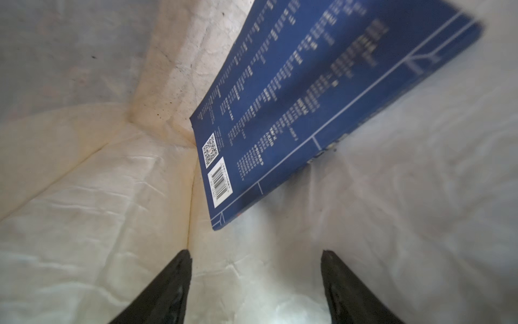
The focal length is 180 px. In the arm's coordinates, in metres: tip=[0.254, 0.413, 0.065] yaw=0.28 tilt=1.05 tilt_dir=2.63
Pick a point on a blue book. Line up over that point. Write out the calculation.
Blue book: pixel (322, 61)
Where the gripper would land: (295, 251)
Gap right in the picture ≈ 0.034 m
Gap up in the picture ≈ 0.100 m
Picture right, in the arm's axes = (cos(yaw), sin(yaw)) = (cos(0.28), sin(0.28)) = (0.961, 0.276)
Picture up, in the arm's axes = (-sin(yaw), cos(yaw)) = (-0.276, 0.961)
Move = gap right × picture right + gap up × picture up = 0.034 × (0.961, 0.276) + 0.100 × (-0.276, 0.961) = (0.005, 0.105) m
Target = tip + move = (0.254, 0.413) + (0.005, 0.105) = (0.259, 0.518) m
Distance to move = √(0.005² + 0.105²) = 0.105 m
Lined up to begin with (within 0.02 m)? 0.105 ≥ 0.02, so no
